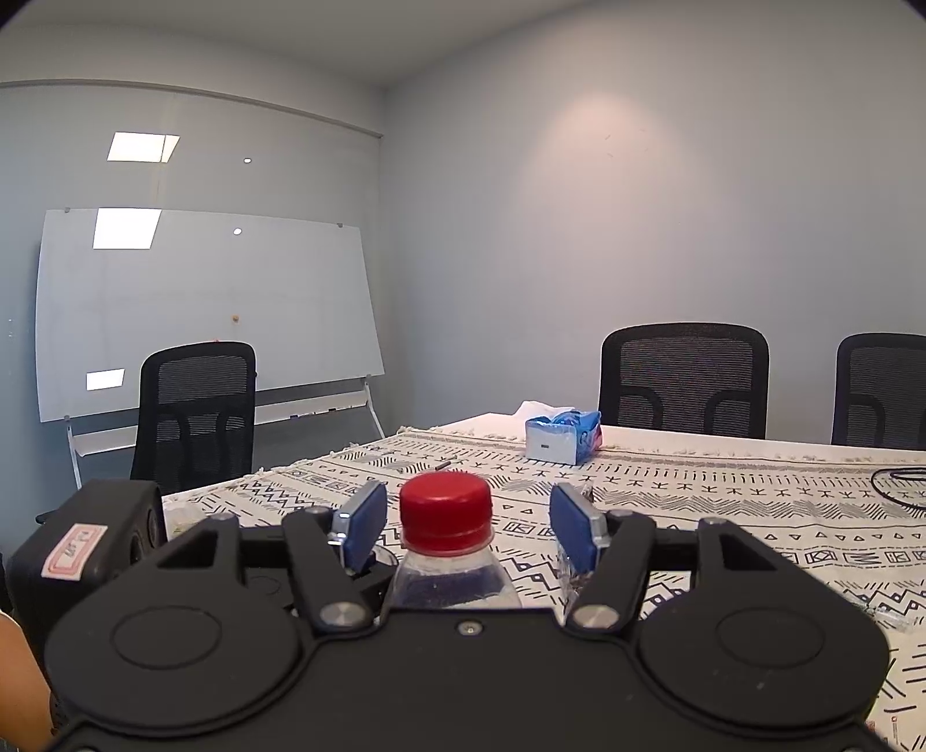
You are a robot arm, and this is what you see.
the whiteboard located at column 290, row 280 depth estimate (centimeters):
191.3
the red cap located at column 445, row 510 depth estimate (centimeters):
12.1
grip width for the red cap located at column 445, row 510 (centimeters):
2.7
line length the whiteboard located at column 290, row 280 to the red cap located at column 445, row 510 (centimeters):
206.4
